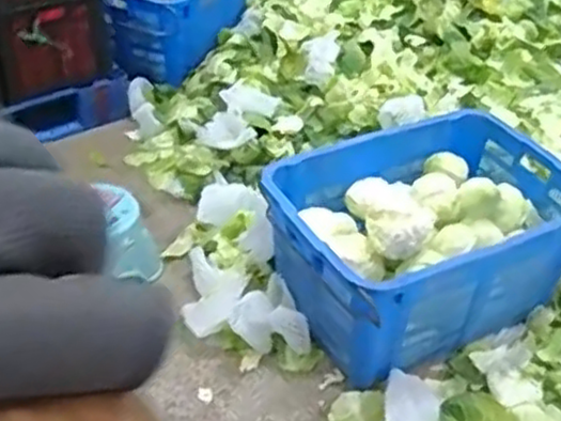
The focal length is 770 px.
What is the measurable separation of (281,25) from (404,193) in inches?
42.20

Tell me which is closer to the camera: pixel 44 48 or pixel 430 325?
pixel 430 325

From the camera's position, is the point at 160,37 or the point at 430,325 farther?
the point at 160,37

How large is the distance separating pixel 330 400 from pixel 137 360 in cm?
156.5

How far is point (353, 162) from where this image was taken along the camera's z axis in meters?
1.886

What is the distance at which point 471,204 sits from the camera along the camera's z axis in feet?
5.804

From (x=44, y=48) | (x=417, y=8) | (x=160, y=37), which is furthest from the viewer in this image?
(x=417, y=8)

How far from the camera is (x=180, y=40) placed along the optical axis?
8.216 feet

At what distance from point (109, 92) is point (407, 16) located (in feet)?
3.515

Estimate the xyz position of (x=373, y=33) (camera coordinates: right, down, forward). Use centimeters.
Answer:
(31.6, -60.1, 259.2)

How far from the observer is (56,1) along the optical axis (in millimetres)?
2144

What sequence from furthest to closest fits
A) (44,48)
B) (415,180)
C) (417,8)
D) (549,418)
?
(417,8) → (44,48) → (415,180) → (549,418)

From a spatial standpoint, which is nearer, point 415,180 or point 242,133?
point 415,180

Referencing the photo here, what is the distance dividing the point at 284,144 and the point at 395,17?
79.3 centimetres

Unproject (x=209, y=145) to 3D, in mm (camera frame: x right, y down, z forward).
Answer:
(-208, -191, 2266)

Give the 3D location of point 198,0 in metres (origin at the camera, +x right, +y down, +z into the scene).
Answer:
(-0.268, -0.685, 2.508)

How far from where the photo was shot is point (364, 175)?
191.6cm

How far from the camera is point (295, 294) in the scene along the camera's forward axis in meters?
1.771

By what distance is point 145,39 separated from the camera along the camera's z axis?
2.416 metres

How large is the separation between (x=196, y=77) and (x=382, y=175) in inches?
33.36

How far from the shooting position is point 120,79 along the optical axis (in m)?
2.402

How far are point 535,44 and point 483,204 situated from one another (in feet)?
3.173

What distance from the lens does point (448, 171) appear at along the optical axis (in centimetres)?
186.0
